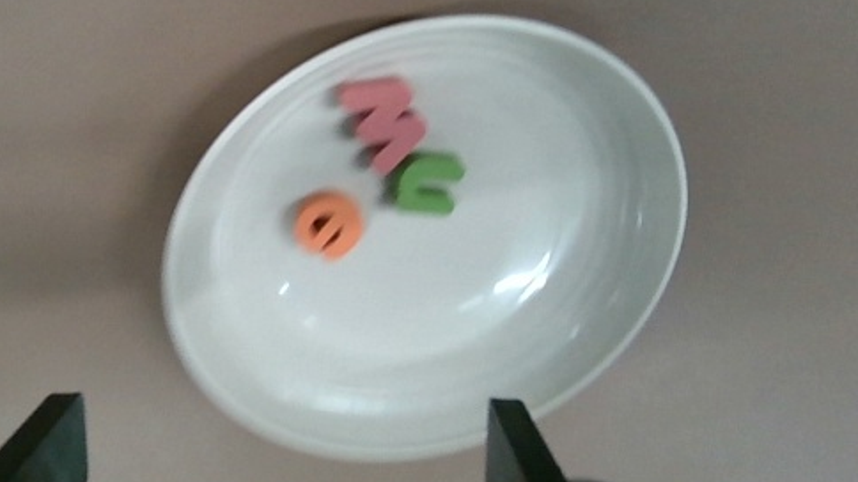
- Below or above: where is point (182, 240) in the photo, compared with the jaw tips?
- above
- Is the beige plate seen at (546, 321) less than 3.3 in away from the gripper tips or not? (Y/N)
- N
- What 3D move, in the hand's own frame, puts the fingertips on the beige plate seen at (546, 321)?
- right 4.1 in / down 1.0 in / forward 5.3 in
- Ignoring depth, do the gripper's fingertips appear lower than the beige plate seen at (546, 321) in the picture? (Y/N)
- Y
